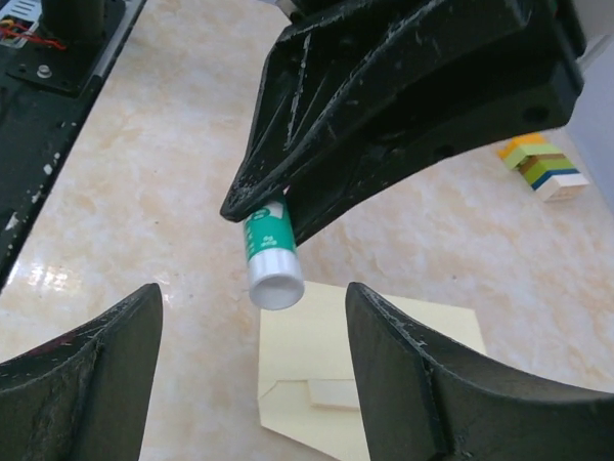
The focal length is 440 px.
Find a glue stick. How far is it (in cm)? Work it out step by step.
Pixel: (270, 249)
Edge pixels: (259, 209), (281, 309)
Size in pixels = sqrt((281 - 259)^2 + (309 - 209)^2) = 102 px
Physical size: about 3.9 cm
Depth = focal length * physical size / size in pixels = 440 * 3.9 / 102 = 16.8 cm
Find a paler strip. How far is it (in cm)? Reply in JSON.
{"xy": [333, 392], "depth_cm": 34.1}
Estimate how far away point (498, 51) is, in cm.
14.3
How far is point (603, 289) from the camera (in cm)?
52.3
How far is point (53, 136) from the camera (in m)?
0.408
